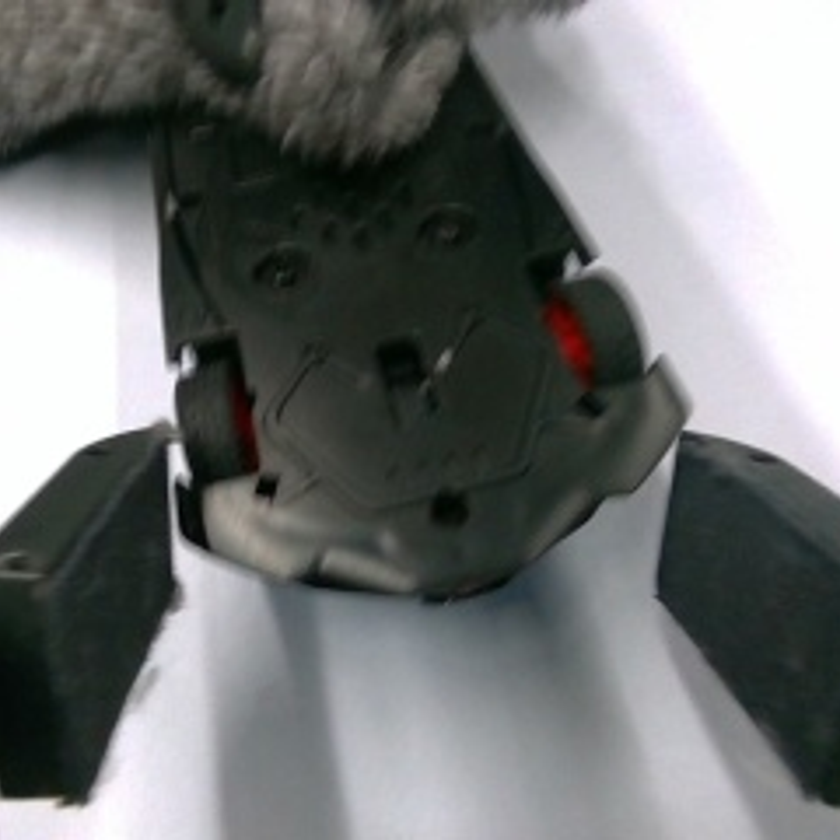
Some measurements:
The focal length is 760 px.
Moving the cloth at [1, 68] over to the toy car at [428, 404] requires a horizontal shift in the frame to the right.
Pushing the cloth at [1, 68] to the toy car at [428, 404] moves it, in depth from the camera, closer
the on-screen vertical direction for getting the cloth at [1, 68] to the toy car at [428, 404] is down
